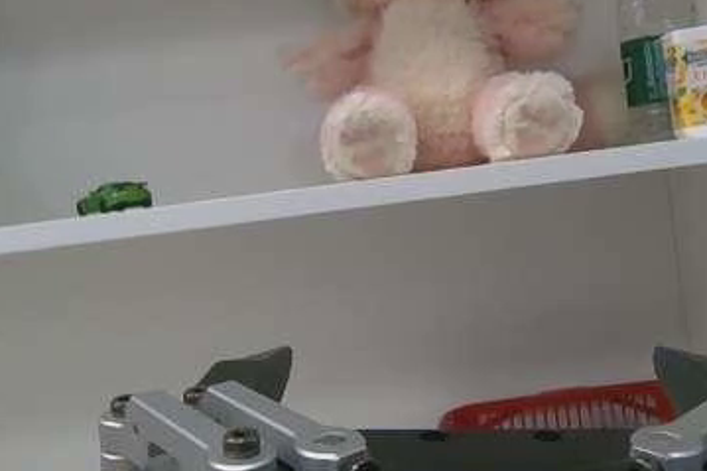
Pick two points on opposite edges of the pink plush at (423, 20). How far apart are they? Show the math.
Actual span ≈ 19.8 cm
Edge pixels: (333, 32), (570, 1)
Span in pixels = √((570 - 333)² + (32 - 1)²) = 239 px
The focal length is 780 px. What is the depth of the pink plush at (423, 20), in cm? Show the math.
Depth = focal length · actual span / span in pixels = 780 · 19.8 / 239 = 64.6 cm
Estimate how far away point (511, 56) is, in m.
0.653
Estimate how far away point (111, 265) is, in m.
0.767
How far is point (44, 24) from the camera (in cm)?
76.3
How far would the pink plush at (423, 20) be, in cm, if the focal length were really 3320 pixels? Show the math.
Depth = focal length · actual span / span in pixels = 3320 · 19.8 / 239 = 275.0 cm
